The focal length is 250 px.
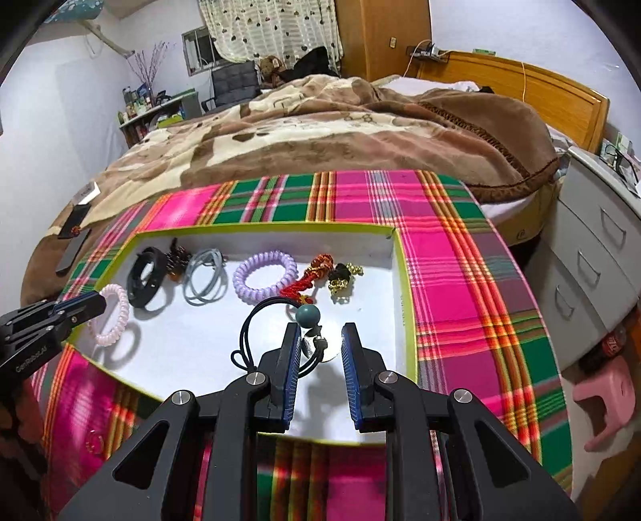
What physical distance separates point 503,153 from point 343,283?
63.5cm

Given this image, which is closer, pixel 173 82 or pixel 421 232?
pixel 421 232

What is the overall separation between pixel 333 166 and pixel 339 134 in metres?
0.181

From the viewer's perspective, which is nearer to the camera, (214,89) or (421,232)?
(421,232)

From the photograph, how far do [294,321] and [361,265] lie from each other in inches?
2.88

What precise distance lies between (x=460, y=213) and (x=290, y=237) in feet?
0.636

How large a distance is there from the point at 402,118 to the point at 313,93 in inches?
22.32

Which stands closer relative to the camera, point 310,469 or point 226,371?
point 310,469

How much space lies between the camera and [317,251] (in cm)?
20.8

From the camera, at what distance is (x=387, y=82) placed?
1.305 metres

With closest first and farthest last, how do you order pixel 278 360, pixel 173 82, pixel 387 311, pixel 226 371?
pixel 278 360, pixel 226 371, pixel 387 311, pixel 173 82

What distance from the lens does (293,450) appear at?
0.371 ft

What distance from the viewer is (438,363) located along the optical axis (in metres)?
0.140

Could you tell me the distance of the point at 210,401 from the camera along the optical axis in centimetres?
6.8

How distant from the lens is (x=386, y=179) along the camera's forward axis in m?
0.304

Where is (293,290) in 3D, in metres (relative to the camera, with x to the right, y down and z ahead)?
(-0.018, 0.015, 0.174)

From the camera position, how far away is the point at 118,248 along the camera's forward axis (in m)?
0.272

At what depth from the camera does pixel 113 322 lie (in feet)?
0.603

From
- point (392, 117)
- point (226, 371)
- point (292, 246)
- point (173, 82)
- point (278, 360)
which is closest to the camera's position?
point (278, 360)

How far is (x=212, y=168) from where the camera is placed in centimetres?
54.3

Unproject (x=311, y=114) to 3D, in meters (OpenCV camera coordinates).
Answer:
(-0.027, -0.590, 0.814)

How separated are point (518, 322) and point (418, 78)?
2.008 meters

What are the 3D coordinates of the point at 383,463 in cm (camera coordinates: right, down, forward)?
(3.6, 10.8, 10.3)
